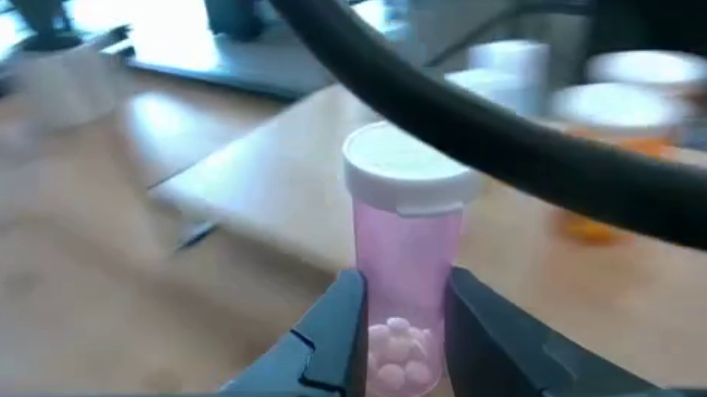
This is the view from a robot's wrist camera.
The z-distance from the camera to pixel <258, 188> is 303 millimetres.
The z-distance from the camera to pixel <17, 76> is 484 millimetres.
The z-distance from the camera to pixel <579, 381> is 59 millimetres.
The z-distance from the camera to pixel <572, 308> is 199 millimetres.
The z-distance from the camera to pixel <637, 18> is 2105 millimetres.
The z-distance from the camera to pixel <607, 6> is 2159 millimetres.
